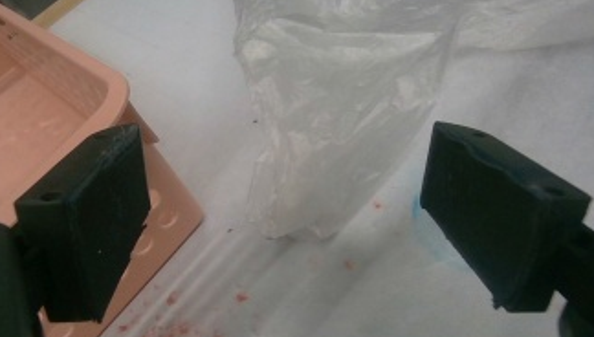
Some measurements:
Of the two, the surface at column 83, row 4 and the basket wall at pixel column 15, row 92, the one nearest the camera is the basket wall at pixel column 15, row 92.
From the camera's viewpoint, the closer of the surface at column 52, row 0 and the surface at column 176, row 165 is the surface at column 176, row 165.
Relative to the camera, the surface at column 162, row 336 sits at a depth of 16 cm.
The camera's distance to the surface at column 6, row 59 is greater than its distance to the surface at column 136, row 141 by 21 cm.
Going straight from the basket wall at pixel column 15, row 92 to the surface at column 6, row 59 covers 4 cm.
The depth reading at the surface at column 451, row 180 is 10 cm.
